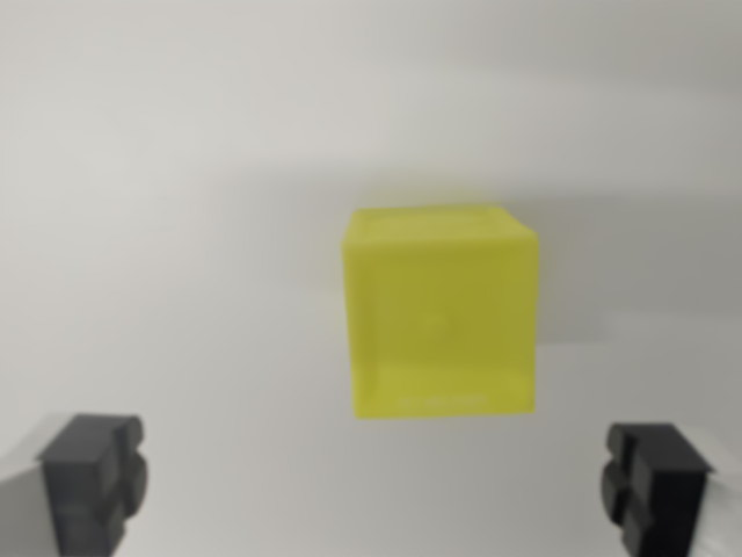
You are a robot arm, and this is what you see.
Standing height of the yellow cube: 5 cm
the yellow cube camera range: 17 cm
